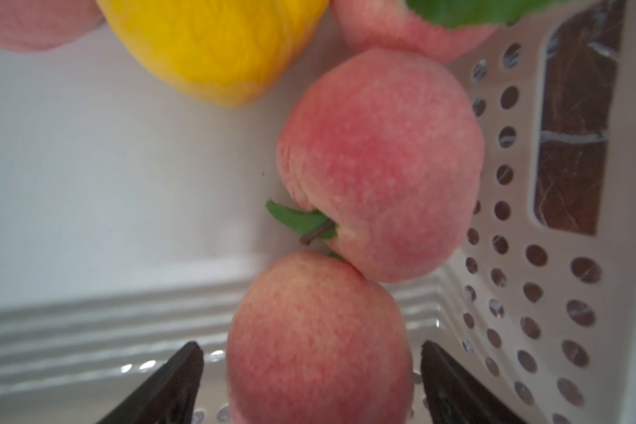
Input: What is the camera-relative position of the red peach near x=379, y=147, in millimetres, with the axes x forward, y right, z up?
Output: (67, 20, 18)
